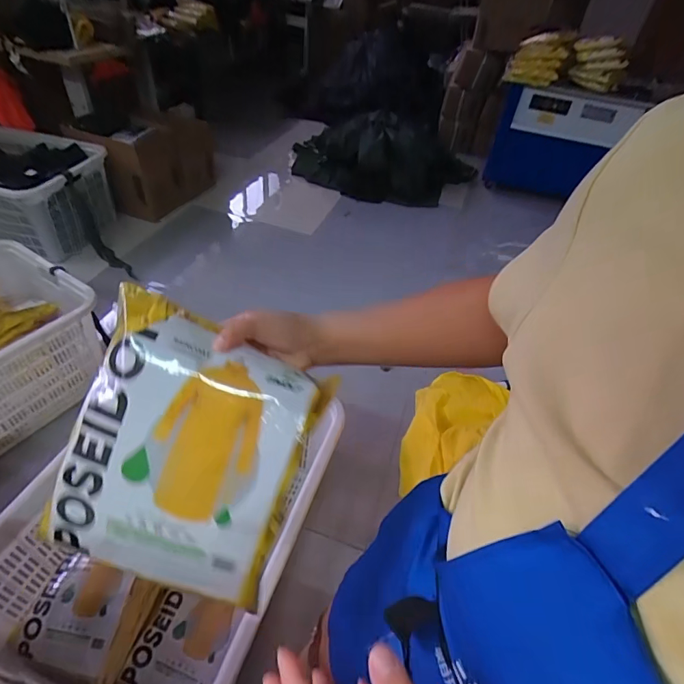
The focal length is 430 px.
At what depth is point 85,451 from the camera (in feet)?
1.392

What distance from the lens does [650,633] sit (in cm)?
16.2

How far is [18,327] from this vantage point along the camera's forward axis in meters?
1.547

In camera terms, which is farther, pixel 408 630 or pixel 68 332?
pixel 68 332

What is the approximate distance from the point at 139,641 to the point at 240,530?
2.861ft

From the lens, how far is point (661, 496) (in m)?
0.164

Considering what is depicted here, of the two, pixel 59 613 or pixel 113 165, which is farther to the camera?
pixel 113 165

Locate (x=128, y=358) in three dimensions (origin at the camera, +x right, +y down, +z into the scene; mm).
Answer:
(-207, 16, 421)

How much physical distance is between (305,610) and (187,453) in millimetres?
1032

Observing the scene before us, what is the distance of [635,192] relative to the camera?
202 mm

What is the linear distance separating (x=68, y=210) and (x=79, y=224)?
8.7 cm

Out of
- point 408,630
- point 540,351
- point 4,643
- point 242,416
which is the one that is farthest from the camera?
point 4,643

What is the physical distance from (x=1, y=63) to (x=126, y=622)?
2.477m

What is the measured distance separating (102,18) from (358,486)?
2.407 metres

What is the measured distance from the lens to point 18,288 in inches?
66.71

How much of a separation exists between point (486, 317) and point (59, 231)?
2313 mm

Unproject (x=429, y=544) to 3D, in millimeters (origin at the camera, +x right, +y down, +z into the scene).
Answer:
(84, 193, 412)

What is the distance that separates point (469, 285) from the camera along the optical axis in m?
0.441

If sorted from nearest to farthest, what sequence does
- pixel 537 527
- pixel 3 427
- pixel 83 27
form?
pixel 537 527 < pixel 3 427 < pixel 83 27

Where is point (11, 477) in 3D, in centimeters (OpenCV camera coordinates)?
(-108.2, 44.4, 141.5)

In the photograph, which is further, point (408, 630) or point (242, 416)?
point (242, 416)

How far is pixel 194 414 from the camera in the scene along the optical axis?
42.0 cm

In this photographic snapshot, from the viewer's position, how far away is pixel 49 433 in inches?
60.46
